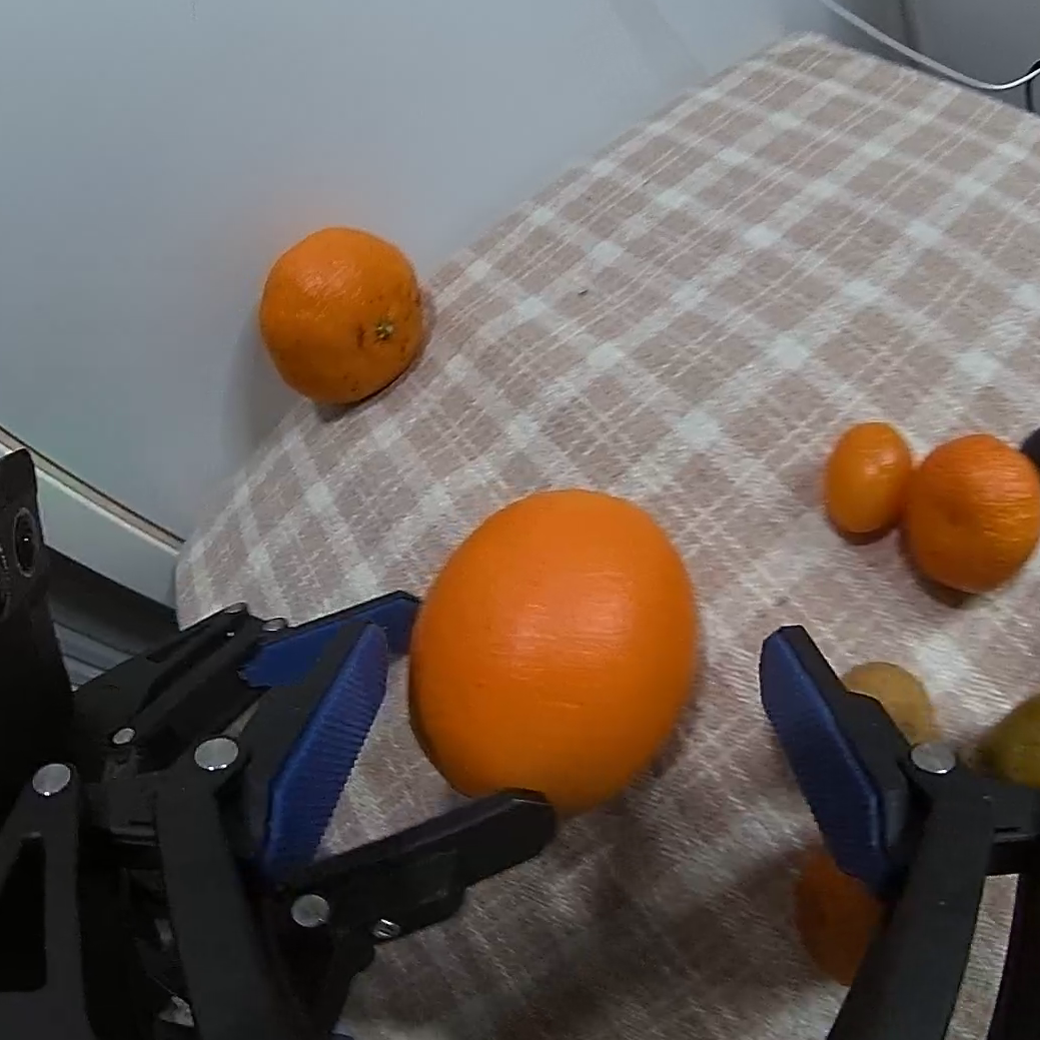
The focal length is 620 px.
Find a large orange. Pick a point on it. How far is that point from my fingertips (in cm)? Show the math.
Where the fingertips would meet: pixel (573, 641), depth ≈ 12.9 cm
Large orange: pixel (554, 636), depth ≈ 11.1 cm
Ahead = object depth - fingertip depth = 11.1 - 12.9 = -1.8 cm
Right of the fingertips ≈ -0.4 cm
Down from the fingertips ≈ -0.6 cm
Total distance = √(ahead² + right² + down²) = √((-1.8)² + (-0.4)² + (-0.6)²) = 1.9 cm
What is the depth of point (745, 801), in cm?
12.8
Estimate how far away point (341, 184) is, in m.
0.240
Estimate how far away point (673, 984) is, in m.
0.108
